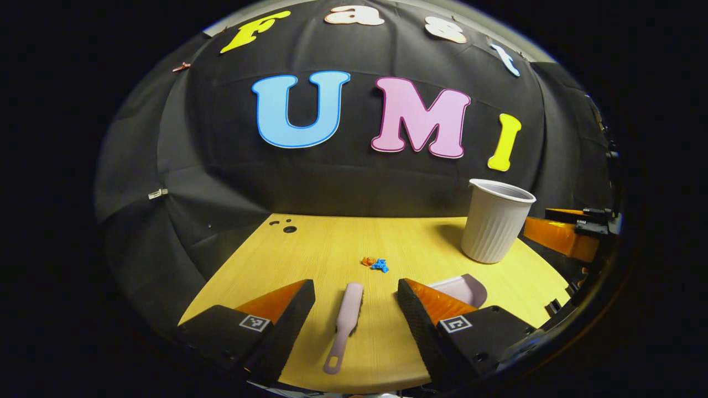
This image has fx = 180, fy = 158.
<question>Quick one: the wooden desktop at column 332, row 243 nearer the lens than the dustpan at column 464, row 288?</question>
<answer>Nope</answer>
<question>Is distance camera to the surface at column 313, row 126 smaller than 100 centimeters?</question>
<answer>Yep</answer>
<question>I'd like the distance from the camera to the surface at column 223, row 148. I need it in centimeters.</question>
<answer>About 51 centimeters from the camera.</answer>
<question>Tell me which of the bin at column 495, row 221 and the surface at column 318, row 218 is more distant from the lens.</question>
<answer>The surface at column 318, row 218, by depth.</answer>
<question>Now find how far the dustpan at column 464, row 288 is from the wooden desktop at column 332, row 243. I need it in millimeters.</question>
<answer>The distance is about 423 millimeters.</answer>
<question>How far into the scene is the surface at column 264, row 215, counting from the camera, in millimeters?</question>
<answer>Maybe 687 millimeters.</answer>
